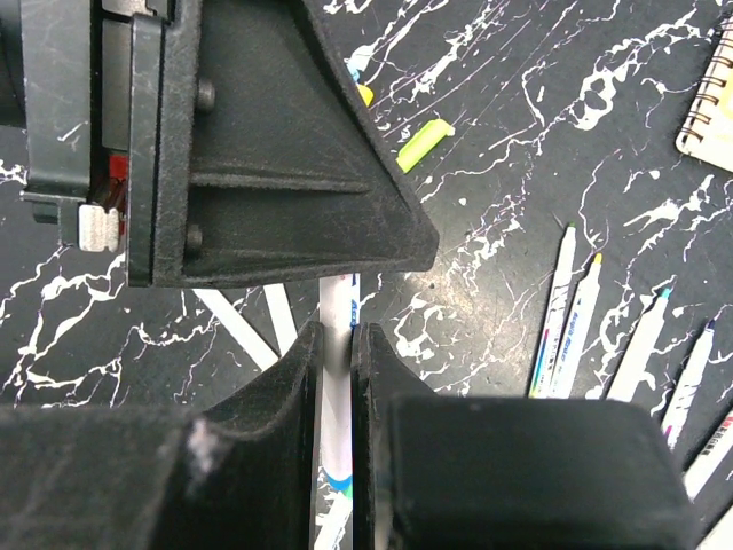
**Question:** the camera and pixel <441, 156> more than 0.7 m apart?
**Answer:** nope

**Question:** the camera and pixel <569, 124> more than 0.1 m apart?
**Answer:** yep

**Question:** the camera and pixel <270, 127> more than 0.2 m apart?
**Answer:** nope

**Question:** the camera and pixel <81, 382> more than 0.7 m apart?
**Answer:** nope

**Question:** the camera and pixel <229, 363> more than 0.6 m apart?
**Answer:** nope

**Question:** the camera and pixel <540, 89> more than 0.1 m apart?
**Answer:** yep

